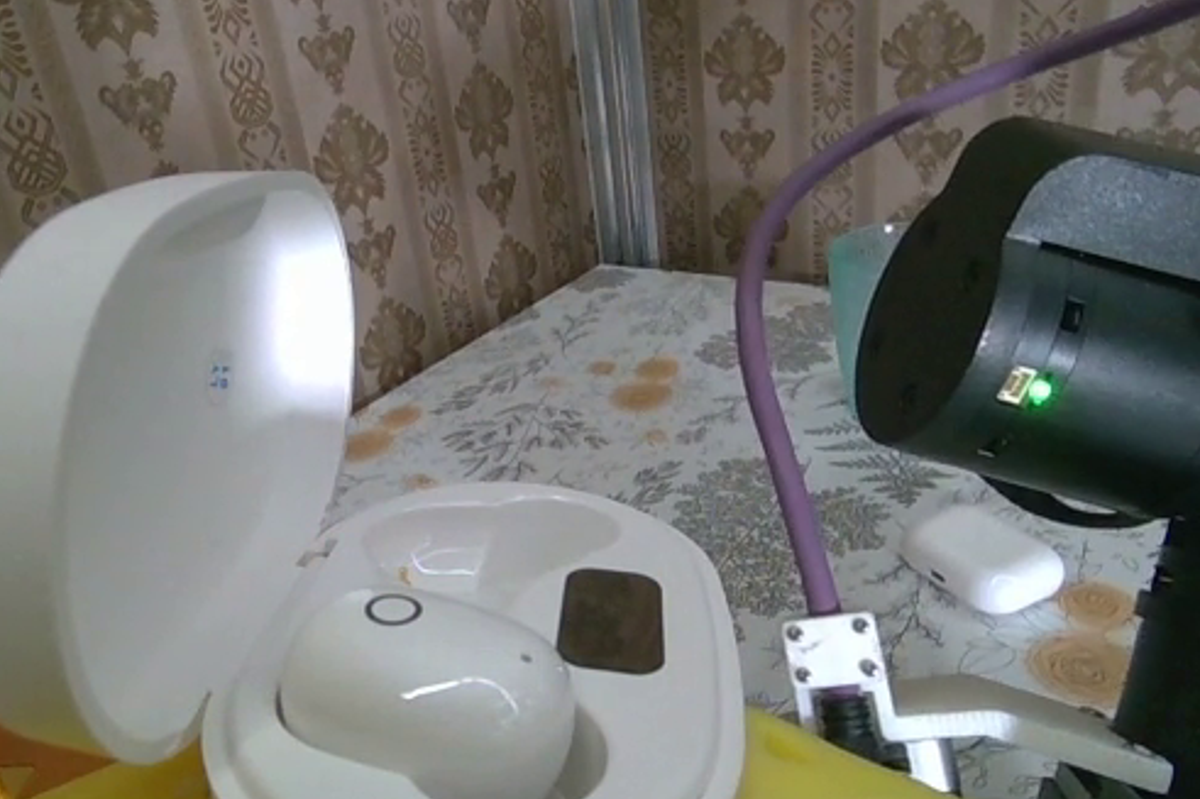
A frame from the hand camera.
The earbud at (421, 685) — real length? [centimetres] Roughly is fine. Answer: about 2 cm
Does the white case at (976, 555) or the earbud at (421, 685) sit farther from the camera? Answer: the white case
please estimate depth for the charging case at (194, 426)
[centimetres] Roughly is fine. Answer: about 8 cm
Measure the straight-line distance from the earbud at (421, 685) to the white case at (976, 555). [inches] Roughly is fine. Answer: about 15 in
